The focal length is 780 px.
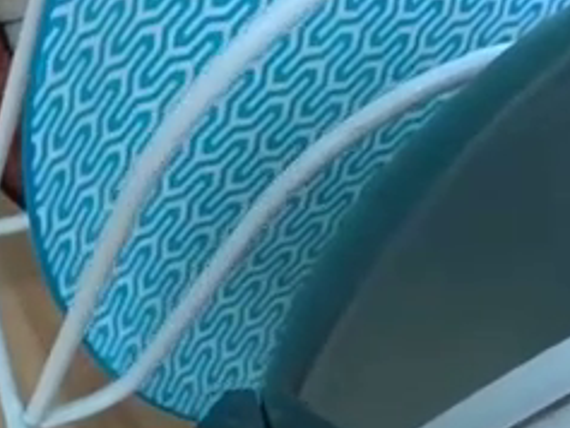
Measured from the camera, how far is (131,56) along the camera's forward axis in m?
0.160

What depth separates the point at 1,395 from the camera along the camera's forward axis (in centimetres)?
22.9

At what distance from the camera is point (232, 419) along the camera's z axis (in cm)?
9.2

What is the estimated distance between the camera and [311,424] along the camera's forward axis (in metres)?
0.091

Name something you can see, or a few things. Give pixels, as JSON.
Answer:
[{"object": "light blue dish", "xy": [330, 80]}]
